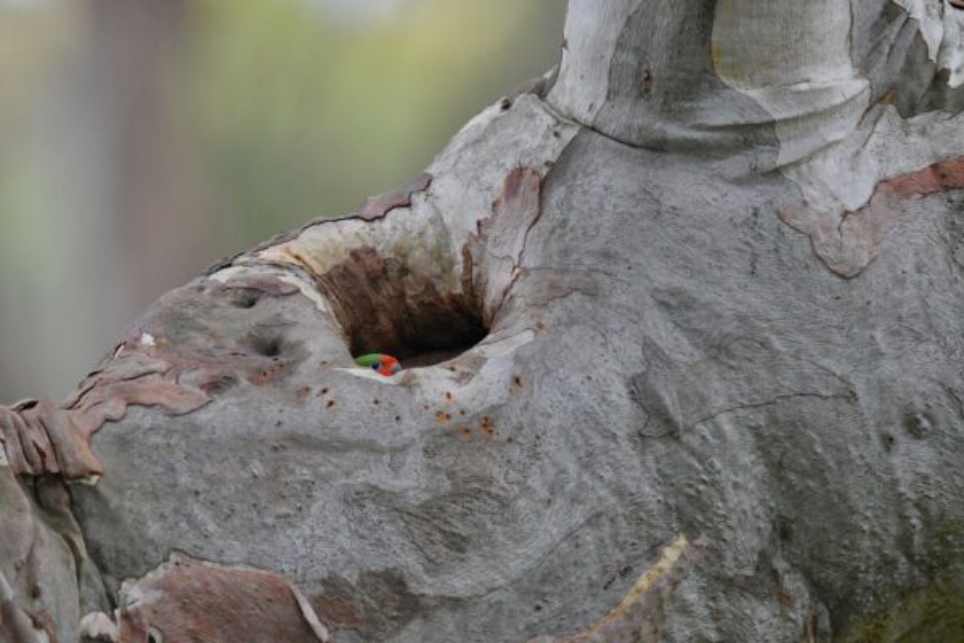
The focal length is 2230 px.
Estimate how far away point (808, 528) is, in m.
1.311
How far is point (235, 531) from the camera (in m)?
1.215
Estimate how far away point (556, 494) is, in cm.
126.5
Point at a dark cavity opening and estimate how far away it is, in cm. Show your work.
Location: (400, 311)
Edges: (318, 278), (479, 341)
Span in pixels = sqrt((479 - 318)^2 + (341 - 278)^2) = 173 px
True span: about 11.5 cm
Depth = focal length * true span / span in pixels = 2230 * 11.5 / 173 = 148.2 cm
